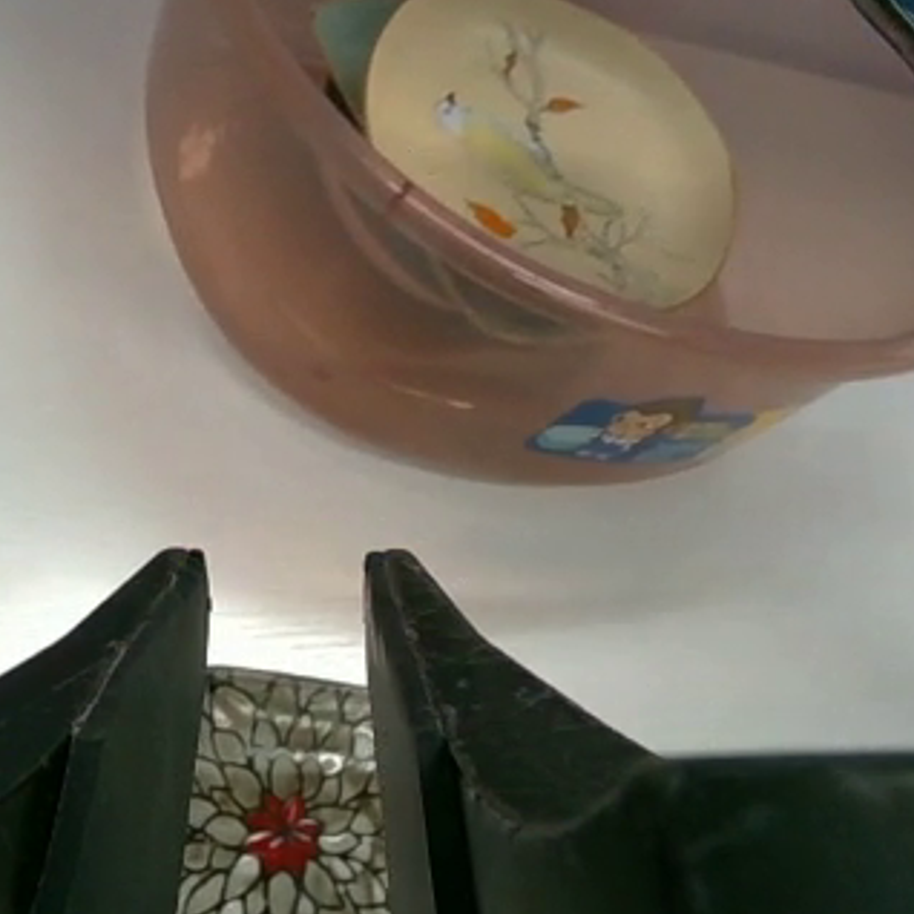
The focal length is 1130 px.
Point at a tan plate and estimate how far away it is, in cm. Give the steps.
Location: (524, 110)
Endpoints: (387, 30), (732, 237)
Size in pixels = sqrt((732 - 387)^2 + (237 - 30)^2) = 402 px
True size: about 19.3 cm
Depth = focal length * true size / size in pixels = 1130 * 19.3 / 402 = 54.3 cm
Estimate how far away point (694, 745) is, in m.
0.498
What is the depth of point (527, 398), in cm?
44.8
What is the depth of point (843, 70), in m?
0.615
